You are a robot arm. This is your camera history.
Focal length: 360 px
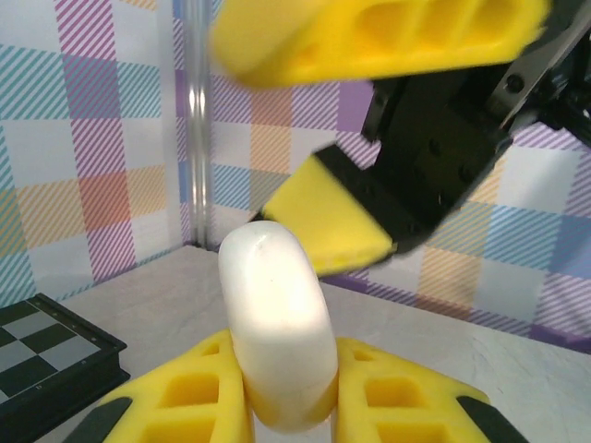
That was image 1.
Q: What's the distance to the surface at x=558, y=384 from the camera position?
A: 41.2 centimeters from the camera.
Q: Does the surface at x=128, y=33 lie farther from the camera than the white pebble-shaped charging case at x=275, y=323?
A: yes
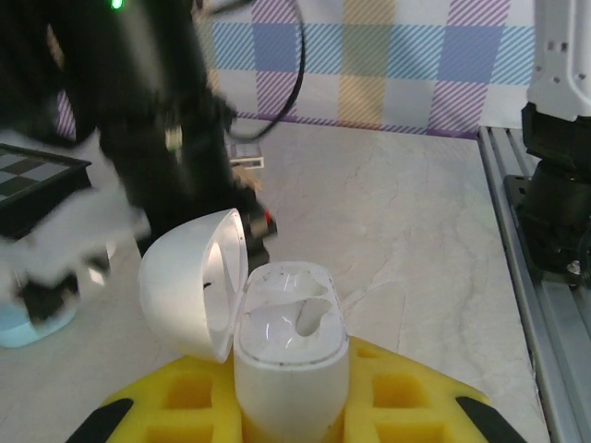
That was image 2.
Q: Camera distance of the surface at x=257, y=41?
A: About 71.1 centimeters.
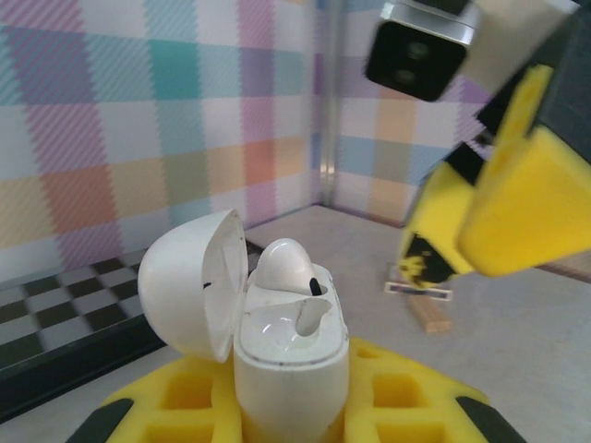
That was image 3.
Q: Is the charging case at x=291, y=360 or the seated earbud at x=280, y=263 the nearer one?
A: The charging case is closest.
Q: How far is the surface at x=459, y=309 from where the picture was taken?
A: About 48.3 centimeters from the camera.
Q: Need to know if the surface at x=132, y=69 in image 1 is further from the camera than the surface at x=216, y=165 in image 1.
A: no
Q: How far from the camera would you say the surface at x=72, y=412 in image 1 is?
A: Depth: 33.6 centimeters.
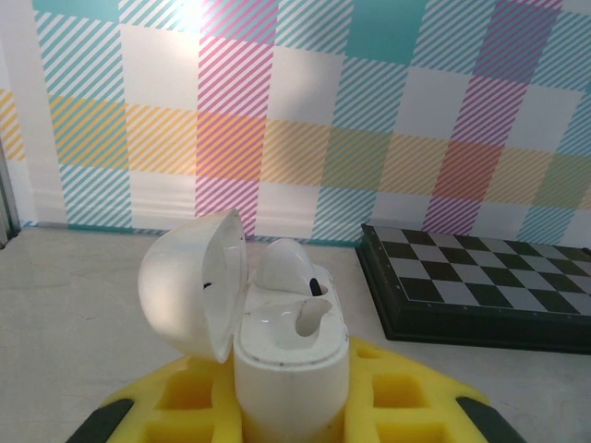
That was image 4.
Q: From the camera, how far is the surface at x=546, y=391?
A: Somewhere near 34.5 centimeters.
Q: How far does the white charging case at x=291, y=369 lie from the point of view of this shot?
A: 5.4 centimeters from the camera.
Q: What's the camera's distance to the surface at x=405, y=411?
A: Roughly 5.7 centimeters.
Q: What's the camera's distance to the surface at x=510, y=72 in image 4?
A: Somewhere near 48.0 centimeters.
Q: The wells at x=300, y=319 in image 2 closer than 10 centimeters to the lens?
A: yes
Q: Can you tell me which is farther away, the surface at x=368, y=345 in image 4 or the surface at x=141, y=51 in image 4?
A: My answer is the surface at x=141, y=51 in image 4.
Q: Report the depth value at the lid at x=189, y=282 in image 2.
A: About 6.0 centimeters from the camera.
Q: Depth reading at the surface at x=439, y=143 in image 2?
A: The surface at x=439, y=143 in image 2 sits about 59.7 centimeters away.
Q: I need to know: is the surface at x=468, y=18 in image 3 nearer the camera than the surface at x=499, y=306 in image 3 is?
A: yes
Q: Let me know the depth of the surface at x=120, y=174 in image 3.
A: Depth: 55.6 centimeters.
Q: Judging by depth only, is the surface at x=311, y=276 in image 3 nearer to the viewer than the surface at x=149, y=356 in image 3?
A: yes
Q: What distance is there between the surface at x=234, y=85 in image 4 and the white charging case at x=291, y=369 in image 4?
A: approx 44.5 centimeters
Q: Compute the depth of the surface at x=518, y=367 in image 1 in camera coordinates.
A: Maybe 43.7 centimeters.
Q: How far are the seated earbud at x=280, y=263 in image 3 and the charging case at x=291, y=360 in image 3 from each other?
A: 2.7 centimeters or so.
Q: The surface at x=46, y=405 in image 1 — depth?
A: Looks like 31.8 centimeters.
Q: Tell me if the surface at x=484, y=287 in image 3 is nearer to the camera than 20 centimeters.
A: no
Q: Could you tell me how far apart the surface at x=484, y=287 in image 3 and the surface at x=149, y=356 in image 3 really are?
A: Roughly 46.6 centimeters in a straight line.
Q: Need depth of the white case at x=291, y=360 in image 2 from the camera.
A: Close to 5.5 centimeters.
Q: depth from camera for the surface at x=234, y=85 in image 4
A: I'd say 44.9 centimeters.
